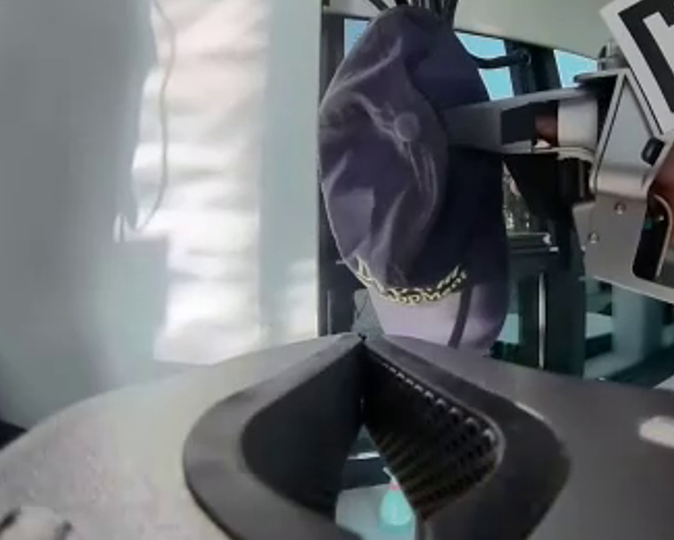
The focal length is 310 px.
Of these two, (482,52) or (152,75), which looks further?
(482,52)

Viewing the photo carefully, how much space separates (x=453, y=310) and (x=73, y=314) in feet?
1.937

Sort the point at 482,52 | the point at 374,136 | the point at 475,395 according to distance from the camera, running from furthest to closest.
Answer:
the point at 482,52, the point at 374,136, the point at 475,395

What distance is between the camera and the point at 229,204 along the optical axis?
479mm

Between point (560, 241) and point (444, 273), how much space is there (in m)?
0.856

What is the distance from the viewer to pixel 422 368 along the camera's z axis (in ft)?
0.300

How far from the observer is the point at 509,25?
65.2cm

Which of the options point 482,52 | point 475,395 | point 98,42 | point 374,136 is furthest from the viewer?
point 482,52

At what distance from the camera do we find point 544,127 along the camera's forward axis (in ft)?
0.472

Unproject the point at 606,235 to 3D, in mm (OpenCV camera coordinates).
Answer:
(144, -10, 136)

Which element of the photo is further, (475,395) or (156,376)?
(156,376)

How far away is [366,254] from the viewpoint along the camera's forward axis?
20.5cm

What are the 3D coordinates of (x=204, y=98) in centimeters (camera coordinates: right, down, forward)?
(-23.2, -27.9, 45.5)

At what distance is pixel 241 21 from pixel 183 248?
1.378 ft

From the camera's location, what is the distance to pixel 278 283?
1.640 feet

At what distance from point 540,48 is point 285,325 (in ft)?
3.576

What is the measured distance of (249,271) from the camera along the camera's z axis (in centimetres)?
49.3

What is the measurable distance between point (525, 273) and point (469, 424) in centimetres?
91.2

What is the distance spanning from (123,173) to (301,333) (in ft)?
1.299

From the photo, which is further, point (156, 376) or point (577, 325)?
point (577, 325)

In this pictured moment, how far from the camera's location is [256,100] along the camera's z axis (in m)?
0.464

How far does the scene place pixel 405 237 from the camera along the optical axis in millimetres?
181

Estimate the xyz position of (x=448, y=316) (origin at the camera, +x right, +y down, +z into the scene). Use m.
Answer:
(0.080, 0.036, 0.224)
